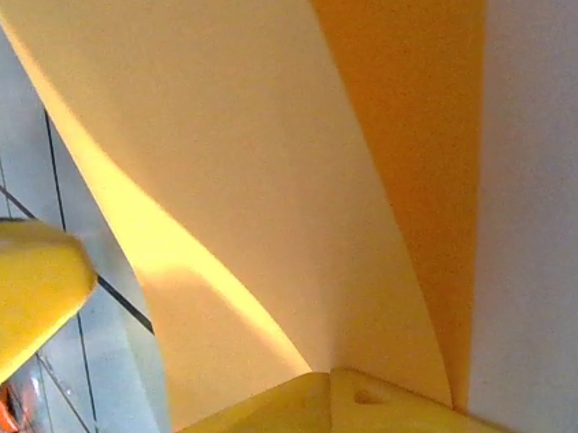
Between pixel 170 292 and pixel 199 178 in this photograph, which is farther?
pixel 170 292

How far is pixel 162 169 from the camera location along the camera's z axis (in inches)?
4.59

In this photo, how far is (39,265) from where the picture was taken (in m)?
0.140

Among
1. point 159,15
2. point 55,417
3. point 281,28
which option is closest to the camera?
point 281,28

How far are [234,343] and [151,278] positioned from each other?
0.038 m

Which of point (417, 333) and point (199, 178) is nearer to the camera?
point (417, 333)

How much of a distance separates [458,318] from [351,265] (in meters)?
0.018

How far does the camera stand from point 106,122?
13.1 centimetres

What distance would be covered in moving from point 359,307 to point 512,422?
0.025 metres

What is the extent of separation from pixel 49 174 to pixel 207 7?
0.457 feet

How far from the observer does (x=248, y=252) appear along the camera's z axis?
0.100 metres

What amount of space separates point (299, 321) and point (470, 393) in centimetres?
3.3

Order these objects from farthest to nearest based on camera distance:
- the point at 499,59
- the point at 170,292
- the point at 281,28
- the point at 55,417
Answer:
the point at 55,417, the point at 170,292, the point at 281,28, the point at 499,59

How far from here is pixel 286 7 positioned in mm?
73

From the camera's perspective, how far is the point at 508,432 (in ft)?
0.215

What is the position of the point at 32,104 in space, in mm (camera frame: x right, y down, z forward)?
(-93, -41, 200)

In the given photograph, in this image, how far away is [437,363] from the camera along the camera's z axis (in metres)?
0.071

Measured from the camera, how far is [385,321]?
2.99 inches

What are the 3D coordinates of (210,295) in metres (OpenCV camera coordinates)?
(-0.017, 0.017, 0.119)

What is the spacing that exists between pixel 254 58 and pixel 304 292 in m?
0.038

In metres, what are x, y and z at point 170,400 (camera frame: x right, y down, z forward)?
(-0.035, 0.054, 0.162)

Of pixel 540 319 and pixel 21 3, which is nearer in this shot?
pixel 540 319

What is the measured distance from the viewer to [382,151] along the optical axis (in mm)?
68
